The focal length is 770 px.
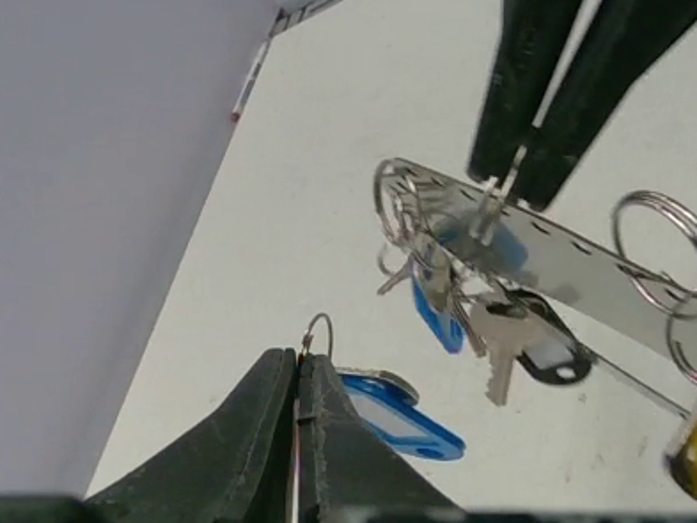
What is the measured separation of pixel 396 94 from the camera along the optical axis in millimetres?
704

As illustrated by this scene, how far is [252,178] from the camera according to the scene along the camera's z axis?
819mm

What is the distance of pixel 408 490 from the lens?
0.270ft

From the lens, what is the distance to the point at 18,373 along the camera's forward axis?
2.430ft

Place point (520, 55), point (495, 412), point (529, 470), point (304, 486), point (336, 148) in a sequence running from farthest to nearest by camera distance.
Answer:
1. point (336, 148)
2. point (495, 412)
3. point (529, 470)
4. point (520, 55)
5. point (304, 486)

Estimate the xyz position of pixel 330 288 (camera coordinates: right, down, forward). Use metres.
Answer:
(-0.015, 0.022, 0.625)

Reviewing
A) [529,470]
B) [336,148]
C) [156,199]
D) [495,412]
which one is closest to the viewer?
[529,470]

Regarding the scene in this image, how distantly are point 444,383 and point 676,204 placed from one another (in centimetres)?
17.3

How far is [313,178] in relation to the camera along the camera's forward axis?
28.77 inches

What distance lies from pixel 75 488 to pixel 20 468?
2.49 inches

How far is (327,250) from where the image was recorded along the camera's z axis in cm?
65.3

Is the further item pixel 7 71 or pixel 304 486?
pixel 7 71

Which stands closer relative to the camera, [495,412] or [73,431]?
[495,412]

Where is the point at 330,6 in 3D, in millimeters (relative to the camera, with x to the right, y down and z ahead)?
(-22, -307, 932)

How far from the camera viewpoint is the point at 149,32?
893 mm

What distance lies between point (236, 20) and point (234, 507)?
0.982 m

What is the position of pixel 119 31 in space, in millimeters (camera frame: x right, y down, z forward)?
(-259, -260, 864)

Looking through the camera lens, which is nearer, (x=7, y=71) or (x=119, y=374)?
(x=7, y=71)

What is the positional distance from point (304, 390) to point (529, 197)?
0.057 meters

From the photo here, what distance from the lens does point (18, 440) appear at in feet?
2.406

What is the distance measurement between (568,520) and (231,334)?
674 mm

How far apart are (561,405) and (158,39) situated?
67.7cm

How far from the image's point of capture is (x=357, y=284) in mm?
602
